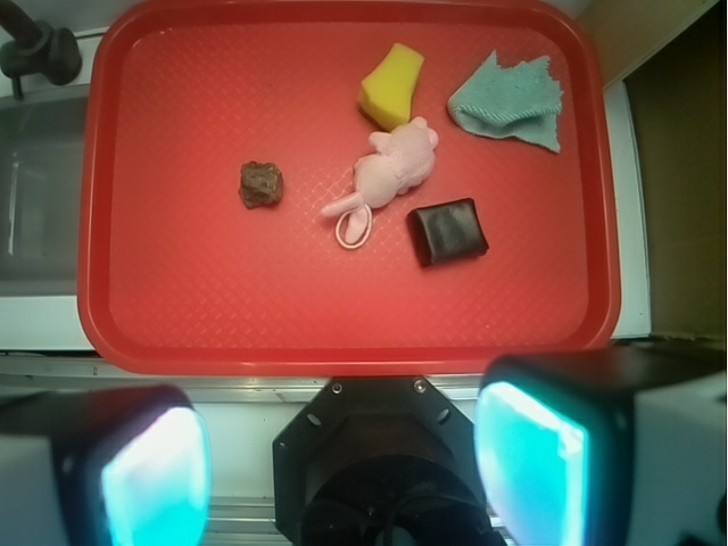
Need depth of the cloth @ column 509, row 102 from the camera. Use centimetres. Just the number. 30.3
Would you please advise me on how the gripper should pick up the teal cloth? Pinch a raised fold or edge of the cloth gently and lift it slowly, since it is soft and lies loosely on the tray.
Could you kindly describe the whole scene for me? A red tray with a textured surface holds a few loose items, including a pink soft toy with a pale loop, a rough brown lump, a dark shiny block, a yellow piece and a teal cloth. Part of a grey basin is visible on the left, and the gripper's dark parts with glowing bluish areas are at the bottom.
Depth of the tray @ column 192, row 286 from the viewer? Use centimetres. Just the number. 29.9
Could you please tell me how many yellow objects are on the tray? There is one yellow object on the tray.
